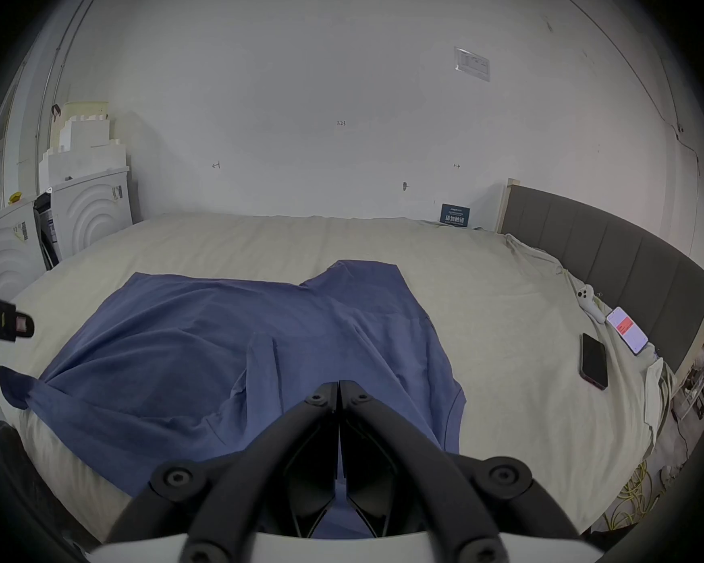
Measured in 3D, the distance from the spot at pixel x=337, y=100 to the spot at pixel x=432, y=251 is 83.2 cm.
Measured in 3D, the distance from the spot at pixel x=435, y=144 to the spot at pixel x=270, y=112 is 81.7 cm.
Measured in 3D, the distance from the spot at pixel x=523, y=370 to the spot at pixel x=235, y=401 is 40.0 cm.
Of the two, the spot at pixel x=235, y=401 and the spot at pixel x=432, y=251, the farther is the spot at pixel x=432, y=251.
The photo places the spot at pixel x=337, y=100 at a depth of 85.7 cm.
From the camera's viewpoint, the closer of the spot at pixel x=523, y=370 and the spot at pixel x=270, y=112 is the spot at pixel x=523, y=370.
Between the spot at pixel x=435, y=144 and the spot at pixel x=302, y=97, the object deeper in the scene is the spot at pixel x=435, y=144.
